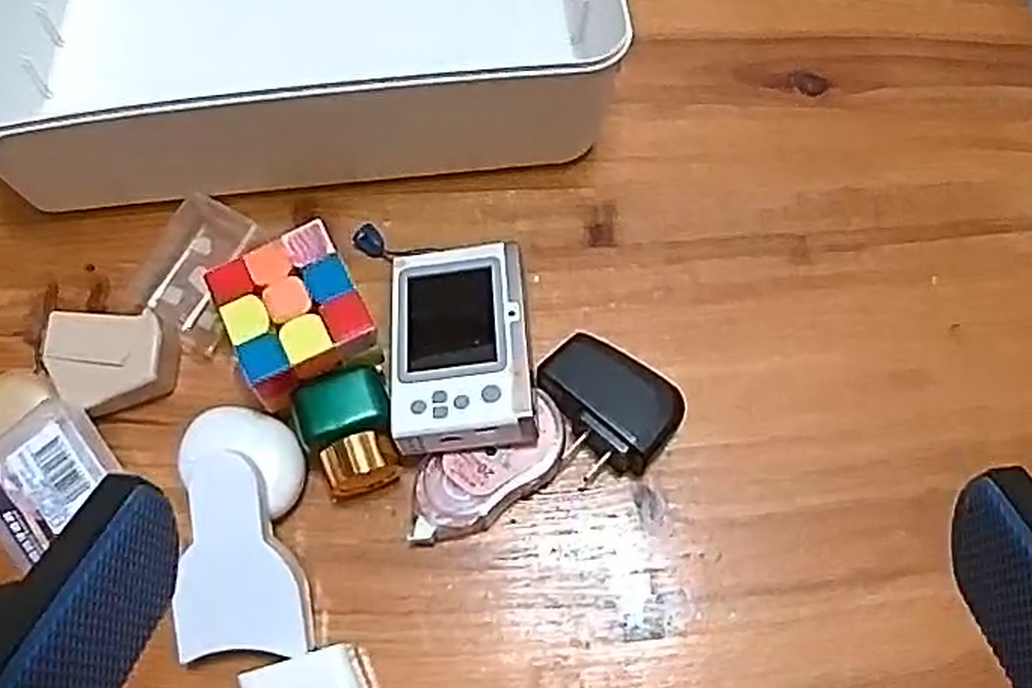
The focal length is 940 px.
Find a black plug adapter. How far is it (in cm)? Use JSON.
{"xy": [611, 399], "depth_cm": 36.1}
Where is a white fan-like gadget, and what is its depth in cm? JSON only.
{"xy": [239, 534], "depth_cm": 31.7}
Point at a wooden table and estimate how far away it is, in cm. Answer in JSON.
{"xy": [857, 233], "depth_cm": 43.2}
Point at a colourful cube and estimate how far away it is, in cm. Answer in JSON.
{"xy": [287, 304], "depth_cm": 34.3}
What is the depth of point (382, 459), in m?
0.342
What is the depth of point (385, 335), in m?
0.394
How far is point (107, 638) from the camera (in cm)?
9.0
